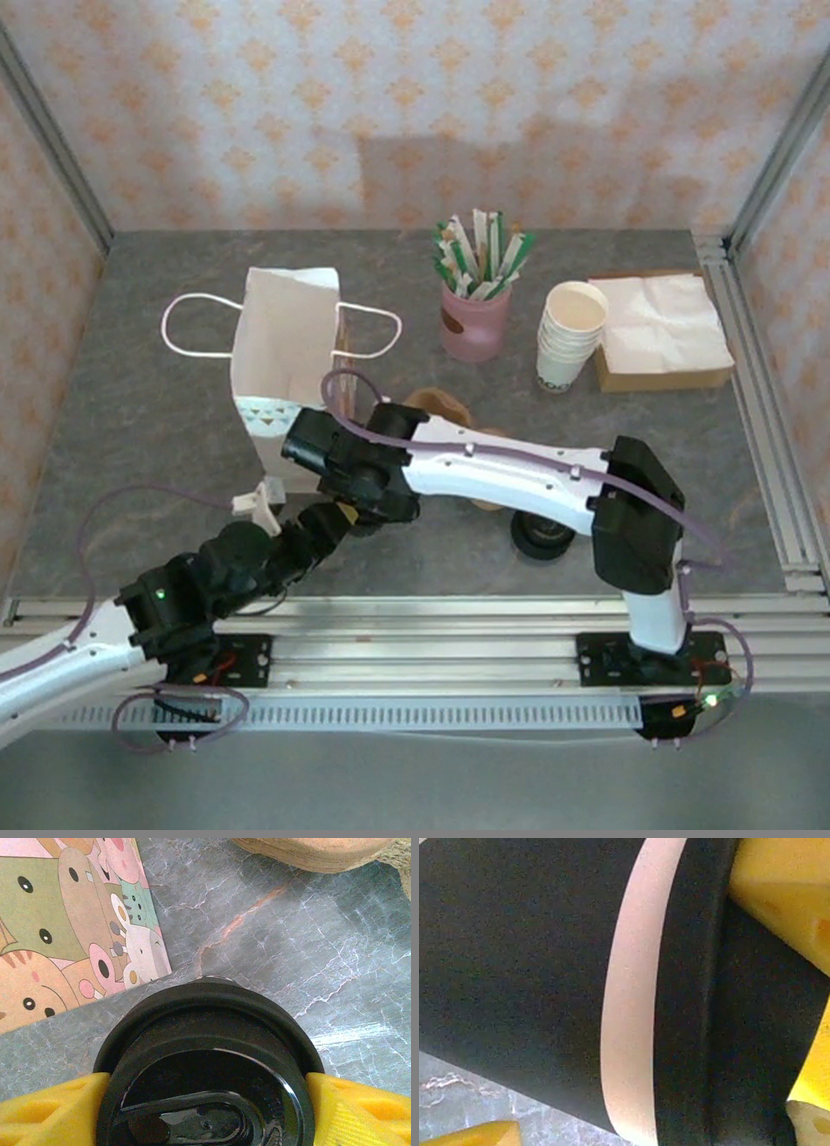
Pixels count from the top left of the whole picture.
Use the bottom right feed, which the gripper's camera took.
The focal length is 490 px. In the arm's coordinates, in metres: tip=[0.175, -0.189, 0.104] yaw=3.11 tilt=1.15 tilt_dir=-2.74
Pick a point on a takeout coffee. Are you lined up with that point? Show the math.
Takeout coffee: pixel (515, 963)
Where the gripper would land if it went straight down: (639, 1131)
Gap right in the image: about -0.011 m
Gap up in the image: about 0.033 m
Image right, in the arm's axes = (cos(yaw), sin(yaw)) = (cos(3.11), sin(3.11)) = (-1.000, 0.032)
Image up, in the arm's axes = (-sin(yaw), cos(yaw)) = (-0.032, -1.000)
Move = gap right * image right + gap up * image up = -0.011 * (-1.000, 0.032) + 0.033 * (-0.032, -1.000) = (0.010, -0.033) m
Goal = tip + move = (0.175, -0.189) + (0.010, -0.033) = (0.185, -0.222) m
Distance to move = sqrt(0.010^2 + (-0.033)^2) = 0.034 m
Lined up (within 0.02 m)? 0.034 >= 0.02, so no
